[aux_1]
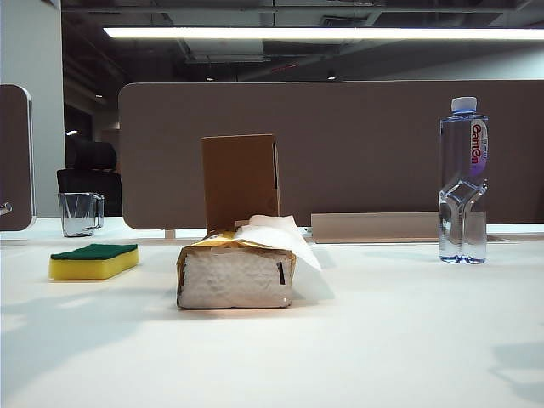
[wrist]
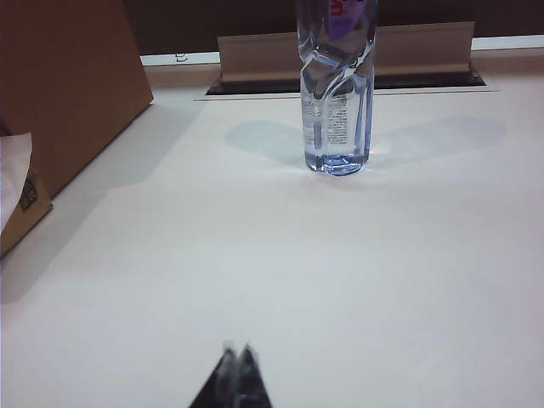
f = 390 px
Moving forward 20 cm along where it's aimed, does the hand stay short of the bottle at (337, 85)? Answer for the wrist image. yes
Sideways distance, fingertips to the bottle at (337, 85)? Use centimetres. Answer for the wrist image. 5.2 cm right
